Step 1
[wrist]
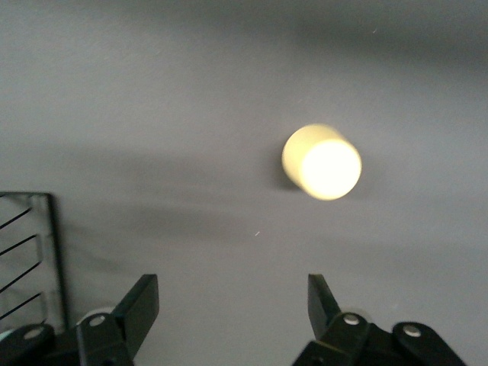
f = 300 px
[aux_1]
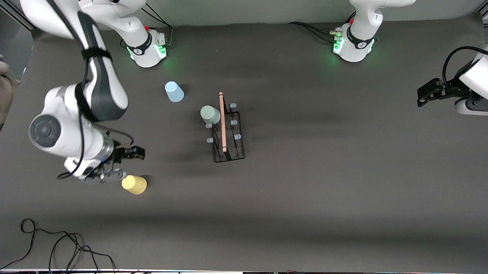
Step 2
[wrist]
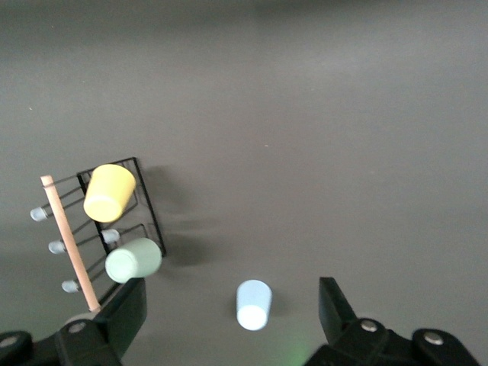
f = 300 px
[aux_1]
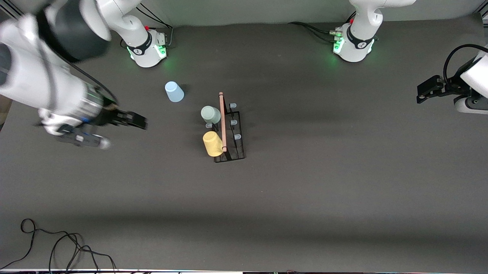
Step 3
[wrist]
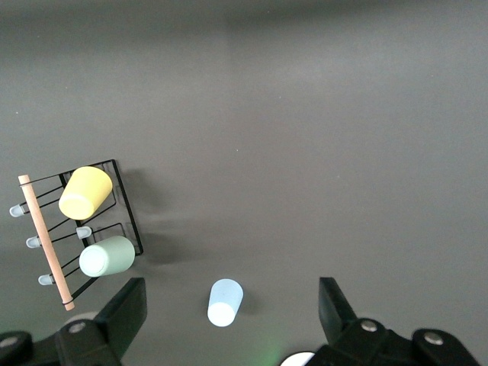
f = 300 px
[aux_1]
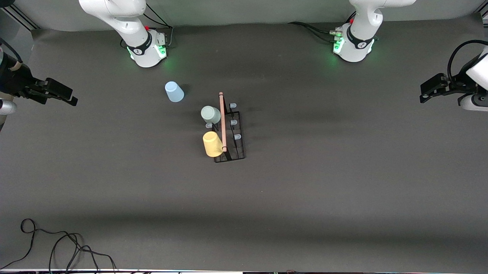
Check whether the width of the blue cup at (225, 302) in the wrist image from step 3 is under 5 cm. nope
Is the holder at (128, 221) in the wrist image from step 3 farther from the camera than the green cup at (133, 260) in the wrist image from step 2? yep
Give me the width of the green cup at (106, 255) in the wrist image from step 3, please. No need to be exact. 6 cm
